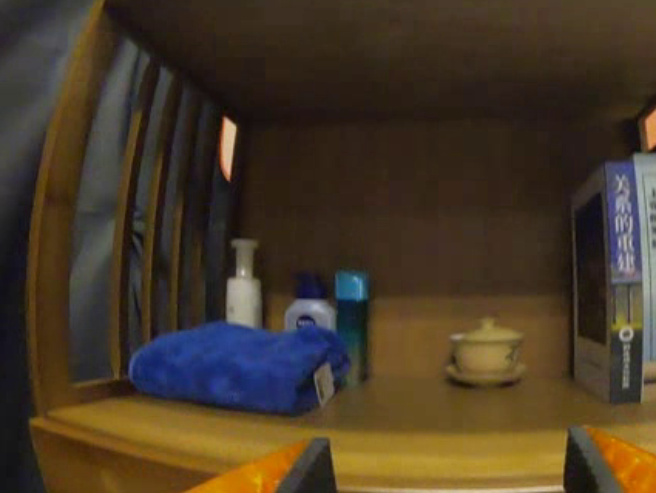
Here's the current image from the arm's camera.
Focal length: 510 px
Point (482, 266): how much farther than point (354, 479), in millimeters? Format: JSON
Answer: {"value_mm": 362}
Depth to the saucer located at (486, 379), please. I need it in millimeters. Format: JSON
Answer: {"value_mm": 508}
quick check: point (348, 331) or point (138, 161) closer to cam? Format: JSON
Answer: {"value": "point (138, 161)"}
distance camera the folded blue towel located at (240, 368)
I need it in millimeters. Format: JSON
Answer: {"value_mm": 419}
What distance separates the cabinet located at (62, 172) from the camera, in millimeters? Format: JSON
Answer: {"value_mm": 376}
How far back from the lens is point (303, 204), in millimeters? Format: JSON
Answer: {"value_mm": 711}
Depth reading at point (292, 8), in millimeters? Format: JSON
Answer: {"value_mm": 432}
